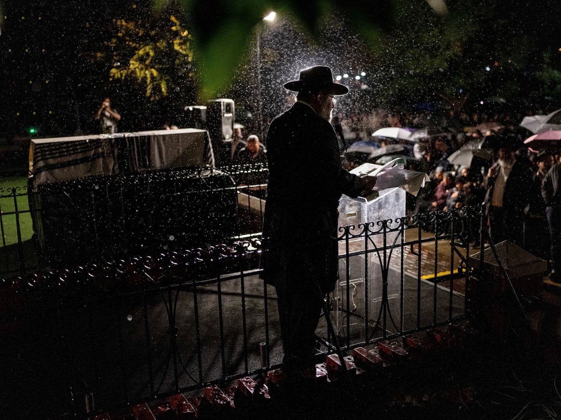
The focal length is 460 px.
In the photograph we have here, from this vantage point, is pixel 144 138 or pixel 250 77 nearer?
pixel 144 138

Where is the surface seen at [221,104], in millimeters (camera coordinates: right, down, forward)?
(-1426, -2547, 11169)

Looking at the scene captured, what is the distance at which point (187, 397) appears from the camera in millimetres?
3575

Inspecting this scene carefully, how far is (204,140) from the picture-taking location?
876cm

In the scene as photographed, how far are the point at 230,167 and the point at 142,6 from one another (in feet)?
21.1

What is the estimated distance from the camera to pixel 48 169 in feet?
23.9

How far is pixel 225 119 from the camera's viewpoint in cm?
1212

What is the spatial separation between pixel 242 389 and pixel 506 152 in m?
6.03

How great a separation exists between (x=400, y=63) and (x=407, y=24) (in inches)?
74.4

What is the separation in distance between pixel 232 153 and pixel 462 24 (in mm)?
11926

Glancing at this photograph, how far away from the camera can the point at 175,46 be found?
38.9 ft

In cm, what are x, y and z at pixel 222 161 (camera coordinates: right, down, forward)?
(-156, -131, 1242)

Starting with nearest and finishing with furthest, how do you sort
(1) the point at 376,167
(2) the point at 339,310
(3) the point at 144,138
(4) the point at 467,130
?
(1) the point at 376,167 < (2) the point at 339,310 < (3) the point at 144,138 < (4) the point at 467,130

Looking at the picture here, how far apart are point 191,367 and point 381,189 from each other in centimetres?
229

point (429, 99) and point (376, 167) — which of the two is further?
point (429, 99)

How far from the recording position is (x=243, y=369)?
406 centimetres

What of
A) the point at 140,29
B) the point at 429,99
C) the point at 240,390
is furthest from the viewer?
the point at 429,99

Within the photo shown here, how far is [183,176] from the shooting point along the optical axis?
8121 millimetres

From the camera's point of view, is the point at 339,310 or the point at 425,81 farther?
the point at 425,81

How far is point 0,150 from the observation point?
94.3ft

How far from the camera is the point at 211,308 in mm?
5397

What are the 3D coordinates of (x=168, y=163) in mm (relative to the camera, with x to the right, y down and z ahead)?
(-2027, -839, 8355)

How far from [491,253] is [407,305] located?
1.33 meters
